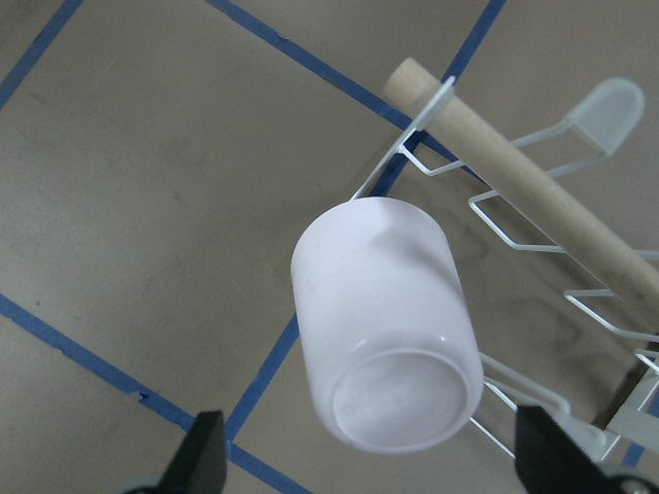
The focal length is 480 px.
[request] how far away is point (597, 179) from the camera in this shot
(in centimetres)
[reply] Around 32.8cm.
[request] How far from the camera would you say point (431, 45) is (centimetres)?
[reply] The camera is 32.8cm from point (431, 45).
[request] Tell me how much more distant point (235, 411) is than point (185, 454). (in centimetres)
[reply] About 18.2cm.
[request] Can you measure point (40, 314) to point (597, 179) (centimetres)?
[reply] Approximately 37.6cm.
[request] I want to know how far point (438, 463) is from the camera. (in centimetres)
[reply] About 30.8cm.
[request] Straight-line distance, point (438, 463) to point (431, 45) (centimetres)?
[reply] Close to 27.8cm.
